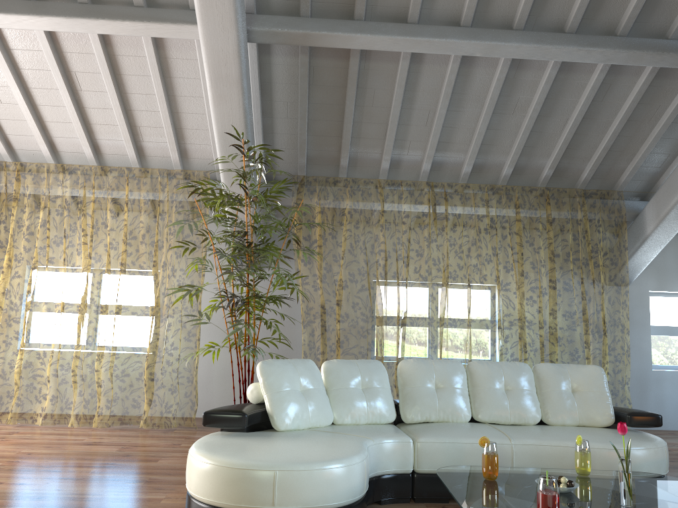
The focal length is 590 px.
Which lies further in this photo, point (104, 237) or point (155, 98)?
point (104, 237)

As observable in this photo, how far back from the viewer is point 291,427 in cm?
339

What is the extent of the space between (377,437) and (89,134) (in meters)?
4.24

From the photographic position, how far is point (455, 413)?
3.84 m

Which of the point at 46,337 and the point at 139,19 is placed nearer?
the point at 139,19

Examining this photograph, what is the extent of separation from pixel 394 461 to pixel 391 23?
327 cm

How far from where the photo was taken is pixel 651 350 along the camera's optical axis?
23.1 ft

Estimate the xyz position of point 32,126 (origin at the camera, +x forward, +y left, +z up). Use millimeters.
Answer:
(5605, 2923, 1217)

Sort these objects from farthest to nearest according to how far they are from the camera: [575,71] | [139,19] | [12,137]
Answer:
1. [12,137]
2. [575,71]
3. [139,19]

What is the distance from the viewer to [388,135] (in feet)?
18.6

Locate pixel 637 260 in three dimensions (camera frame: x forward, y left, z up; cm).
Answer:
(651, -331, -7)

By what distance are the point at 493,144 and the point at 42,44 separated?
4.16 metres

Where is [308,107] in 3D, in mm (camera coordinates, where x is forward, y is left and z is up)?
(5470, 281, 1366)

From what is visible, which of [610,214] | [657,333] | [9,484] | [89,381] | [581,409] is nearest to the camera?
[9,484]

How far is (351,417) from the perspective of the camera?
3.70 metres

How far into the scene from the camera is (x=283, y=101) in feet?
17.8

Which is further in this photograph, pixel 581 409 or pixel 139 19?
pixel 139 19

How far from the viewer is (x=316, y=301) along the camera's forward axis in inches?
475

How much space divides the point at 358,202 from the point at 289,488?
32.1 feet

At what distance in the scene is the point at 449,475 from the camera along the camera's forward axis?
8.99ft

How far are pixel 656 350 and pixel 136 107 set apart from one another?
21.1 feet

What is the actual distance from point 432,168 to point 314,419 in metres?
3.43

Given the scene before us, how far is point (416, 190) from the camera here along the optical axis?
11973mm
